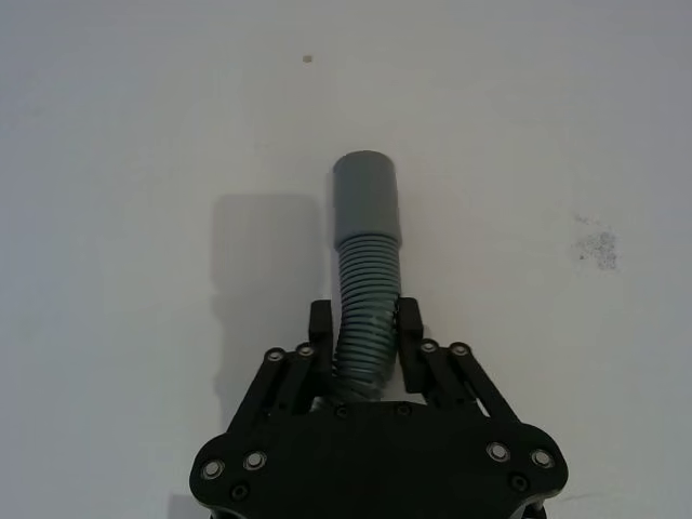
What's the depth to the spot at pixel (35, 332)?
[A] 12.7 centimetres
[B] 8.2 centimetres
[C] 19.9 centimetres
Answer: [C] 19.9 centimetres
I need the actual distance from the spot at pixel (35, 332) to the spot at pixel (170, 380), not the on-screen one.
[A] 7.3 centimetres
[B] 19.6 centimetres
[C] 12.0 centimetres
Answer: [A] 7.3 centimetres
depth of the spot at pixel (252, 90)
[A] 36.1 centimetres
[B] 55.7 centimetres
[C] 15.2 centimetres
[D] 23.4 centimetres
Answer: [D] 23.4 centimetres
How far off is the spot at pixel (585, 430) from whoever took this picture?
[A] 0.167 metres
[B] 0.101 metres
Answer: [A] 0.167 metres
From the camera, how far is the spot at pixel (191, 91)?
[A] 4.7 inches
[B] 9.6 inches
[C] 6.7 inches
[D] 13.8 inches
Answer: [B] 9.6 inches
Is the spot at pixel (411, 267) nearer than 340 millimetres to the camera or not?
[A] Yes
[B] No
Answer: [A] Yes
